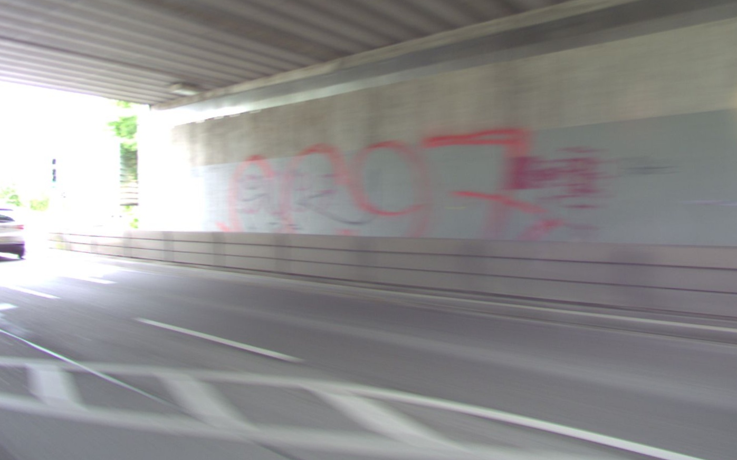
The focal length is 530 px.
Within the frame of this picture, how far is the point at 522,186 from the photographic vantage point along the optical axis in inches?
378

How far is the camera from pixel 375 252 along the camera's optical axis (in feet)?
28.7

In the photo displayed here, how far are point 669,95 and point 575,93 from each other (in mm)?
1423

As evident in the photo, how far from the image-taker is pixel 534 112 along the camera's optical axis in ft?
30.7

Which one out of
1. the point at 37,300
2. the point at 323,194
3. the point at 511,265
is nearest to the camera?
the point at 511,265

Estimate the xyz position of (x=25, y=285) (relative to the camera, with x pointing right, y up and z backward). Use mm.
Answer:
(-7027, -1090, -10833)

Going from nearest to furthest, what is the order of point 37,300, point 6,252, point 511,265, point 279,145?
point 511,265, point 37,300, point 279,145, point 6,252

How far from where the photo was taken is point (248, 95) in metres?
14.7

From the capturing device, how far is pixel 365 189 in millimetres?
11980

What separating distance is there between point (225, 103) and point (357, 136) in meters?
5.46

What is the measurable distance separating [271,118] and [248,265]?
475cm

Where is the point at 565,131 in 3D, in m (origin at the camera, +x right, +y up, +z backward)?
(3.41, 1.65, -9.01)

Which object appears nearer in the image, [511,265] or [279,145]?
[511,265]

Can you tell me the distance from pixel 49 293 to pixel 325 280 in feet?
16.4

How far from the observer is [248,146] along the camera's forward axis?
48.0ft

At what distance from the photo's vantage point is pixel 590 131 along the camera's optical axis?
8.79m

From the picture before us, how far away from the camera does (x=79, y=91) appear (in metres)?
15.5

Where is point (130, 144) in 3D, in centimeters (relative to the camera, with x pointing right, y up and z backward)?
(-1070, 376, -2347)

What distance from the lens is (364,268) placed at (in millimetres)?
8911

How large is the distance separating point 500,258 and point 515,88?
377cm

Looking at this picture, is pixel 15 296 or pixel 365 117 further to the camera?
pixel 365 117

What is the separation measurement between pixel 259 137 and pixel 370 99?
13.1ft

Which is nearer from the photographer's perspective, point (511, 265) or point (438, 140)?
point (511, 265)
